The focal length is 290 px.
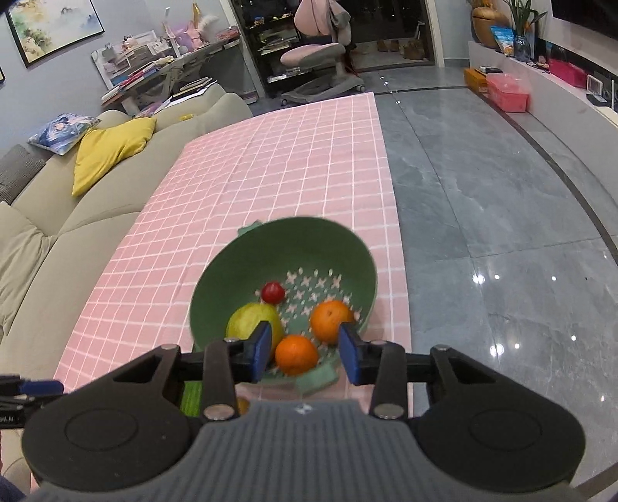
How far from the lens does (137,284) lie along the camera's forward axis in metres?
0.485

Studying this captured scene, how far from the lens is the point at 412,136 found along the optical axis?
1309 millimetres

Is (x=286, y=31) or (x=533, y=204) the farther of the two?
(x=286, y=31)

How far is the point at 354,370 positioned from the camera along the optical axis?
0.098 m

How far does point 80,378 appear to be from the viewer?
1.221 ft

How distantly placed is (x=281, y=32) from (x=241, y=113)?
1.370 metres

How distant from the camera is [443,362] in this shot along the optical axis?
0.258ft

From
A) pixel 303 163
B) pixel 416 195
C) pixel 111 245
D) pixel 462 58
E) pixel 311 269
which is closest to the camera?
pixel 311 269

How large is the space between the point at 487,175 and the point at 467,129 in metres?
0.444

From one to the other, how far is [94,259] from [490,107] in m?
2.109

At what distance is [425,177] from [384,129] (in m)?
0.504

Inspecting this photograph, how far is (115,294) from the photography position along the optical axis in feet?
1.604

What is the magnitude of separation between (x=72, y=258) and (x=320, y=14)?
2060 millimetres

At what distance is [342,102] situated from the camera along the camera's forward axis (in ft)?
2.544

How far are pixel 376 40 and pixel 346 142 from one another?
11.585 feet

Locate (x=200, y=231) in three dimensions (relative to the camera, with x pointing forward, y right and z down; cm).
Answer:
(52.6, -20.0, -5.5)

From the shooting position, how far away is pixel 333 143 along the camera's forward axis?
0.606 metres

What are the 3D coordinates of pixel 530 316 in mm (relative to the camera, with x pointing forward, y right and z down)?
(604, 615, 154)

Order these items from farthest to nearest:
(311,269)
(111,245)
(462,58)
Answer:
(462,58) > (111,245) > (311,269)

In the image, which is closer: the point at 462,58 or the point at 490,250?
the point at 490,250

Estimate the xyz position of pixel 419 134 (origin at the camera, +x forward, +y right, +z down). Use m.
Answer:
(1.306, 0.585, -0.642)

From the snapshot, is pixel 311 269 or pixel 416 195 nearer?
pixel 311 269

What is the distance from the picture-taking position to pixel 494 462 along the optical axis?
1.38 inches
